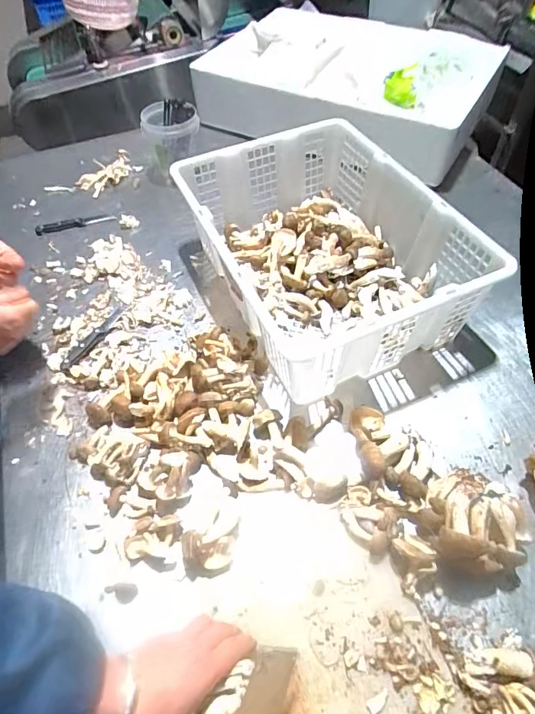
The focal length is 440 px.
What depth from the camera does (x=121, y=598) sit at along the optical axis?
0.517 m

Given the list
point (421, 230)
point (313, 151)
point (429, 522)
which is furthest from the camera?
point (313, 151)

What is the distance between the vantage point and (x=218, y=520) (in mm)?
555

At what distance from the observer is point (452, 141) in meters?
0.980

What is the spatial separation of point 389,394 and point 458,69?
1088 mm

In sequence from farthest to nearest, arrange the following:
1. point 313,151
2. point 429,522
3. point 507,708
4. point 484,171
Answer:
point 484,171
point 313,151
point 429,522
point 507,708

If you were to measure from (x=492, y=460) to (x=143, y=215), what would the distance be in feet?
2.880

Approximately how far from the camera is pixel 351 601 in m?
0.506

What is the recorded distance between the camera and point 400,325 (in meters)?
0.606

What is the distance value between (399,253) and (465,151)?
0.581 m

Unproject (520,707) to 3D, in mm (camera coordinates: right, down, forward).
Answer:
(248, 343, 429)

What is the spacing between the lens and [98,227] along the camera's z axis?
3.193 feet

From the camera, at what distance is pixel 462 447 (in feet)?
2.082

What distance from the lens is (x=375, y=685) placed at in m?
0.459

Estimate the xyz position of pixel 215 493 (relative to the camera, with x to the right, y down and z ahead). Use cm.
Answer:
(-7.0, 18.2, 58.5)

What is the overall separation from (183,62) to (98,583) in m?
1.816

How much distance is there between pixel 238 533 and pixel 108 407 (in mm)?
264

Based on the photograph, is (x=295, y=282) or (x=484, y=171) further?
(x=484, y=171)

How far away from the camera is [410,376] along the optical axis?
73.7 centimetres

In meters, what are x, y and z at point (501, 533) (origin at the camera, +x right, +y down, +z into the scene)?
(0.270, 0.204, 0.506)

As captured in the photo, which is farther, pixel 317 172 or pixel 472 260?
pixel 317 172

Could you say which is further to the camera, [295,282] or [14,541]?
[295,282]
